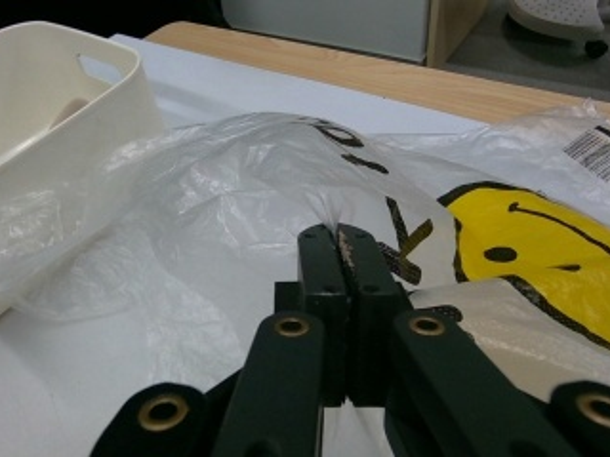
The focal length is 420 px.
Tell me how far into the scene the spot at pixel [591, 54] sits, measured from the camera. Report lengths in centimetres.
Its depth is about 141.3 centimeters.
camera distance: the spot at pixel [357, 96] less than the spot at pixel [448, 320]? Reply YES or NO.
NO
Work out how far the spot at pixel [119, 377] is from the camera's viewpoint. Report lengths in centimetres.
Its depth is about 22.7 centimeters.
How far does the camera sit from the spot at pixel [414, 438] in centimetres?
Somewhere near 6.6 centimeters.
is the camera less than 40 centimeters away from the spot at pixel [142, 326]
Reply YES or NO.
YES
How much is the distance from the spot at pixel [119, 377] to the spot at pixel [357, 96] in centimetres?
Around 30.1 centimeters, point to point.
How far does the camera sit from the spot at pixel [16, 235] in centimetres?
Around 24.0 centimeters.
